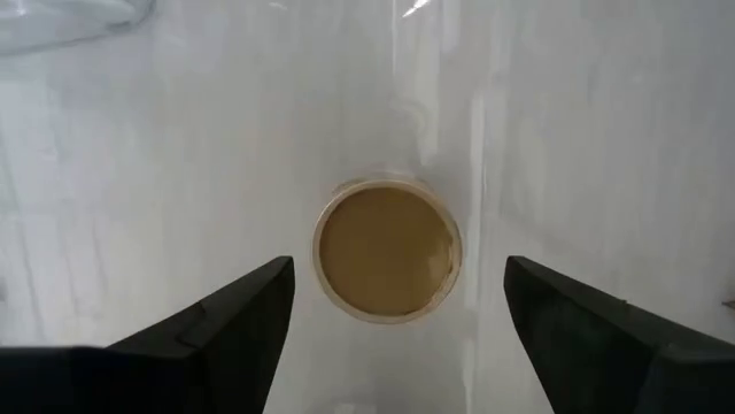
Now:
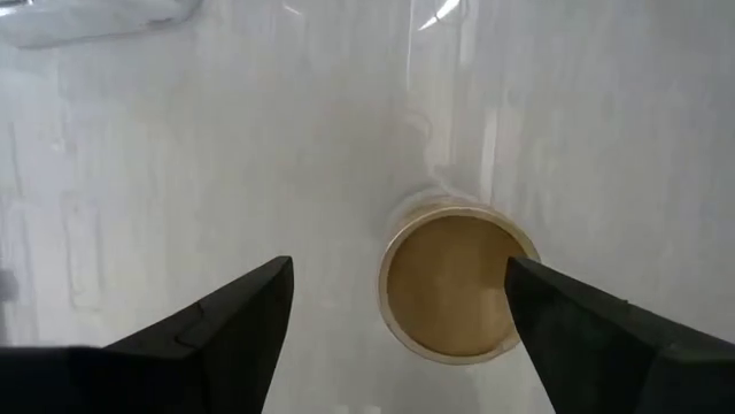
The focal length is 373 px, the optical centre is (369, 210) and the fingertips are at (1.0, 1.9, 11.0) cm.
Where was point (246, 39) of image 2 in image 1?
[203, 35]
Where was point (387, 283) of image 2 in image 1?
[320, 252]
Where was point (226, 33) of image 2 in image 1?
[185, 30]
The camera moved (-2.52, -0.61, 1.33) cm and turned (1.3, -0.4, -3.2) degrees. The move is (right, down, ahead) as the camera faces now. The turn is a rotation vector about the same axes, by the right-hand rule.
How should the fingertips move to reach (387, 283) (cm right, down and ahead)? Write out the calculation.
Same point in image 1: (320, 252)
Lens distortion: small
Corrected for the turn = (320, 252) rotated by (-1.3, 0.4, 3.2) degrees = (320, 258)
Parallax in x = 320 − 387 = -67 px
Pixels from centre = 320 − 369 = -49 px
Depth = (focal length × move right − pixels from centre × move ahead) / parallax = (373 × (-2.52) − (-49) × 1.33) / (-67) = (-939.96 − (-65.17)) / (-67) = -874.79 / (-67) = 13.1 cm
Right of the camera = (x − centre x) × depth / focal length = (387 − 369) × 13.1 / 373 = 0.6 cm
Down from the camera = (y − centre y) × depth / focal length = (283 − 210) × 13.1 / 373 = 2.6 cm
Offset = (right, down, depth) − fingertips = (0.6, 2.6, 13.1) − (1.0, 1.9, 11.0) = (-0.4, 0.7, 2.1) cm
Between the fingers? no
